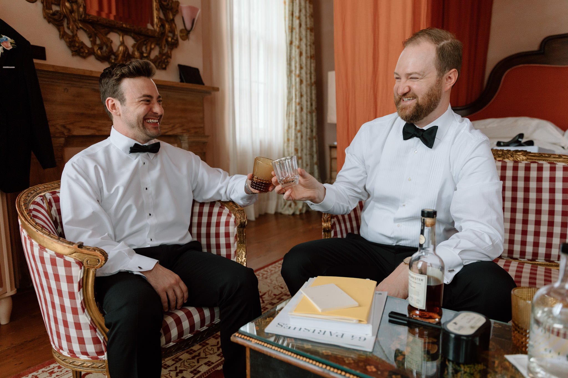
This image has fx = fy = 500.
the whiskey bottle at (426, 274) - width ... 8 centimetres
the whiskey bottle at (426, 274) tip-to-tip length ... 25 centimetres
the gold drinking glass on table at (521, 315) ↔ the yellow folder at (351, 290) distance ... 37 centimetres
